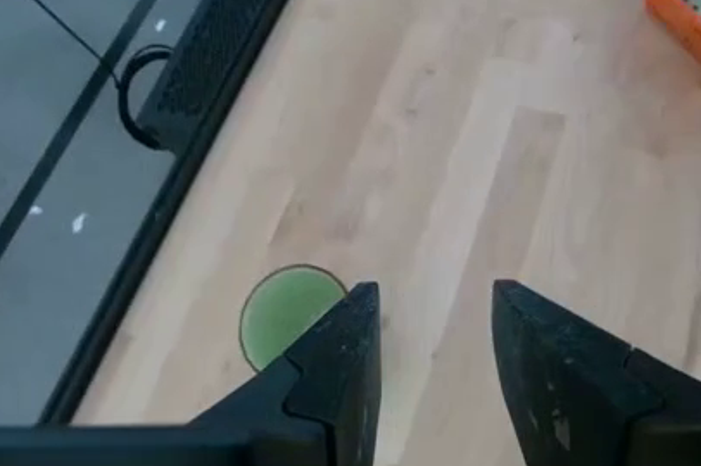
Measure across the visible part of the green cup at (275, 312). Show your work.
True size ≈ 8.2 cm
Opposite edges: (240, 345), (323, 269)
Apparent size = √((323 - 240)² + (345 - 269)²) = 113 px
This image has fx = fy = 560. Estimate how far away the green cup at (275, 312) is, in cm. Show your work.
Distance = focal length · true size / apparent size = 560 · 8.2 / 113 = 40.6 cm
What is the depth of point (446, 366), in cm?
47.5
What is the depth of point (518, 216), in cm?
51.5
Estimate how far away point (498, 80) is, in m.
0.577
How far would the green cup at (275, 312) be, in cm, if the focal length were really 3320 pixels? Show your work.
Distance = focal length · true size / apparent size = 3320 · 8.2 / 113 = 240.9 cm
